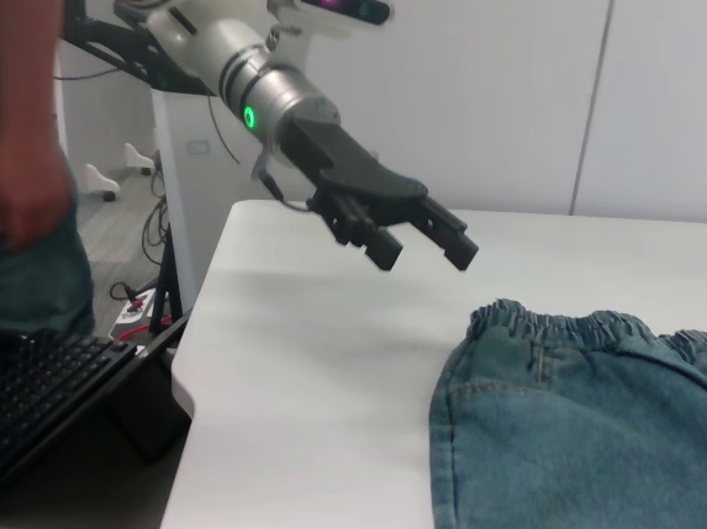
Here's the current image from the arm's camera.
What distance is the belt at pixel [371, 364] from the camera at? belt not found
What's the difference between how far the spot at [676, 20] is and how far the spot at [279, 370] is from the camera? about 257 mm
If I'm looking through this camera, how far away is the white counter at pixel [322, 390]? about 468 mm
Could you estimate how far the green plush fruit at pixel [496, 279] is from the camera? no green plush fruit in this image
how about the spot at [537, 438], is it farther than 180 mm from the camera yes
